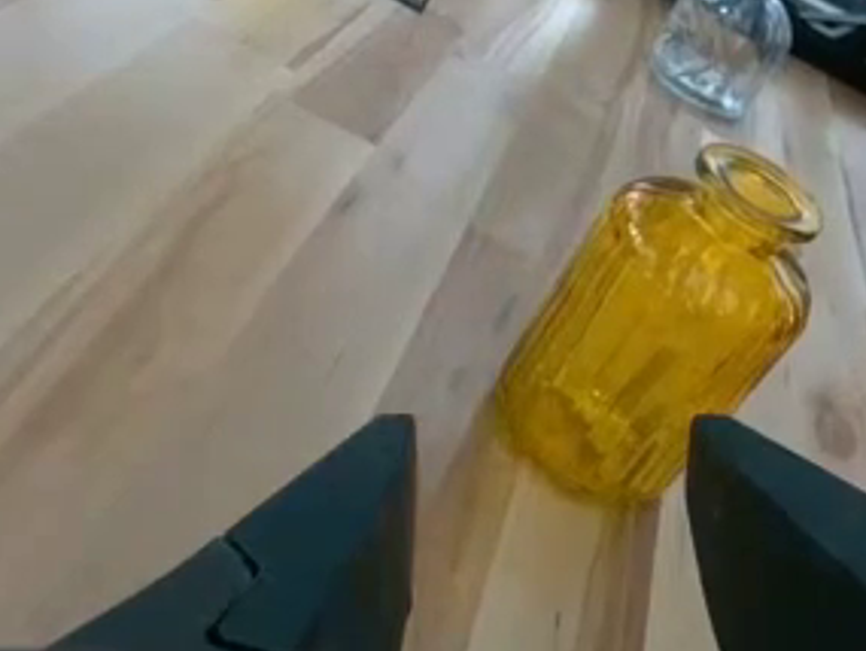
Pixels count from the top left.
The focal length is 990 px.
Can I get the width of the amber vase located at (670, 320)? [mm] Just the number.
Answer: 58
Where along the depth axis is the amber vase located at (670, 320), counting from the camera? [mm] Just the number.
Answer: 249
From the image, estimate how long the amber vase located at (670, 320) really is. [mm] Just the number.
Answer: 103
